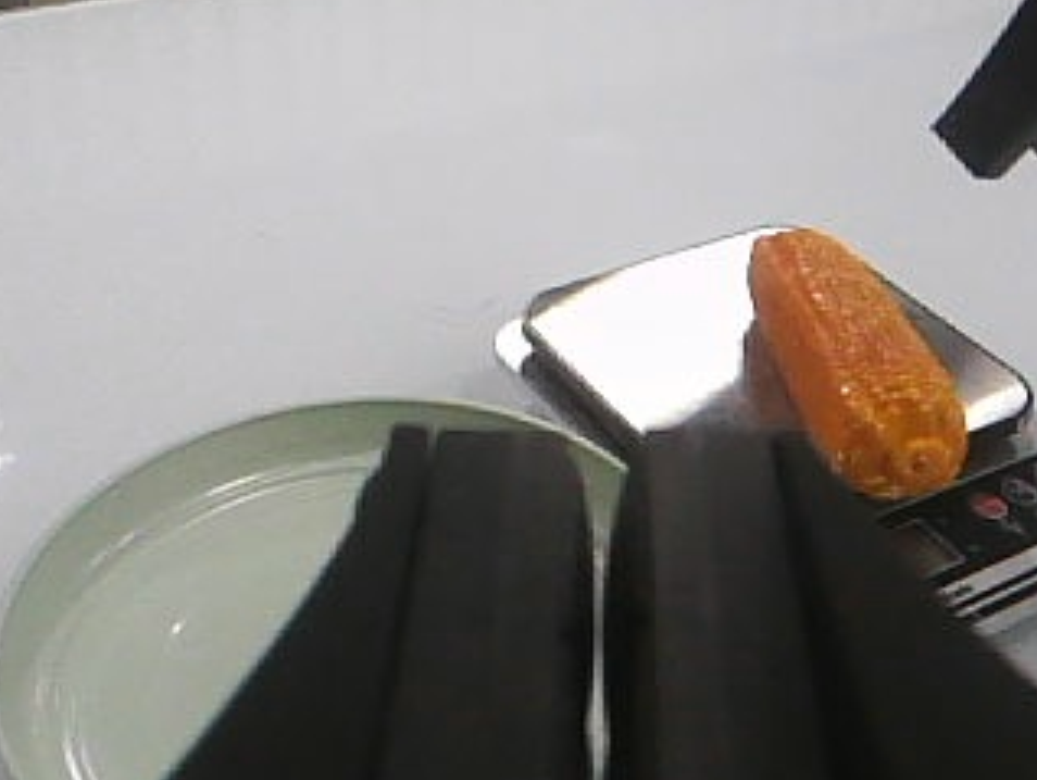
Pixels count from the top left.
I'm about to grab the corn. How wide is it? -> 4.8 centimeters
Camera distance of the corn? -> 46.8 centimeters
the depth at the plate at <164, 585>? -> 47.7 centimeters
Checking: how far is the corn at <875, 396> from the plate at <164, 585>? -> 21.8 centimeters
